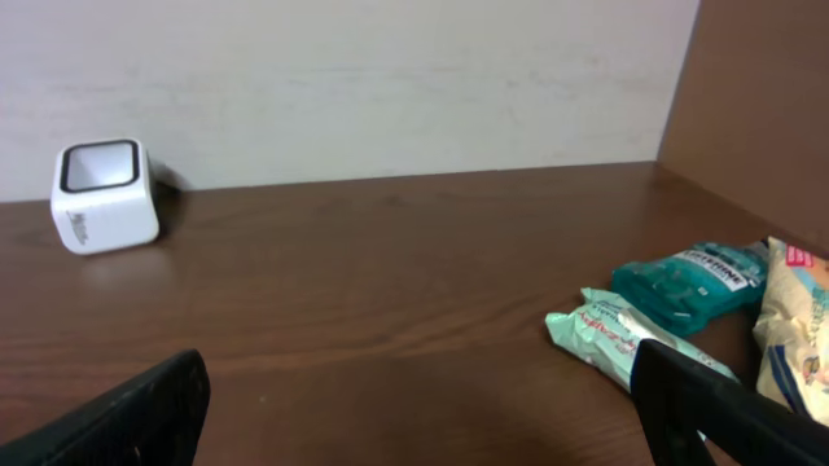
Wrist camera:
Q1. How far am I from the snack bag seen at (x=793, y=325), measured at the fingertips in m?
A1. 0.342

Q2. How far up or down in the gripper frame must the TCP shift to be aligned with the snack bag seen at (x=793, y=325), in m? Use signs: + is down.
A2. 0.114

